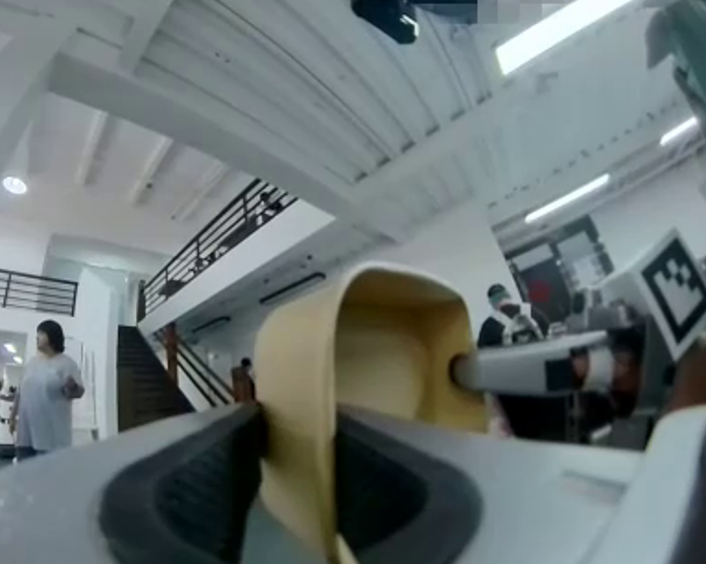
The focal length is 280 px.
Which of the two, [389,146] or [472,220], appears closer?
[389,146]

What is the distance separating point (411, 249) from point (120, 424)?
350.8cm

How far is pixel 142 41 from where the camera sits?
72.3 centimetres

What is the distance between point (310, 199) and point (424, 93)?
3.695 feet

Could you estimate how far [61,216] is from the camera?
3695 millimetres

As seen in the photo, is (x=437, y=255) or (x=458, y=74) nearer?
(x=458, y=74)

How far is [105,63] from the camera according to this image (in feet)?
2.269

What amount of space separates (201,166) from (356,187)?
4350 mm

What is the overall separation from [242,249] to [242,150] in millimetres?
1837

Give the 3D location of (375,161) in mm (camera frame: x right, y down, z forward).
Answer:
(215, -998, 2260)

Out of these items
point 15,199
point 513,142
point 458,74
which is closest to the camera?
point 458,74

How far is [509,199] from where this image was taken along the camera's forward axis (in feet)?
11.888

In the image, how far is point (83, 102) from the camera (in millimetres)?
740

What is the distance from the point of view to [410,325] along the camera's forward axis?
17.8 cm

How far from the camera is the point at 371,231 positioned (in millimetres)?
3400

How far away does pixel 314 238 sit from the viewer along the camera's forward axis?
2.723 metres

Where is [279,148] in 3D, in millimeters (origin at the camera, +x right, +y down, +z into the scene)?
(-443, -873, 1644)

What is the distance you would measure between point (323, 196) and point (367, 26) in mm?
1200

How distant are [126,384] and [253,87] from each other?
251.7 centimetres

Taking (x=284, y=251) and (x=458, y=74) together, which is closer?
(x=458, y=74)

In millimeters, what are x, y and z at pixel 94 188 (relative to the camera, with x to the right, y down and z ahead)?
(-5746, -2183, 4355)

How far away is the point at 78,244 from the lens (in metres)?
4.141

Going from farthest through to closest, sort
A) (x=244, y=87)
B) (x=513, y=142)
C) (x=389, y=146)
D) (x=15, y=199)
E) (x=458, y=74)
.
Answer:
(x=15, y=199) → (x=513, y=142) → (x=389, y=146) → (x=458, y=74) → (x=244, y=87)
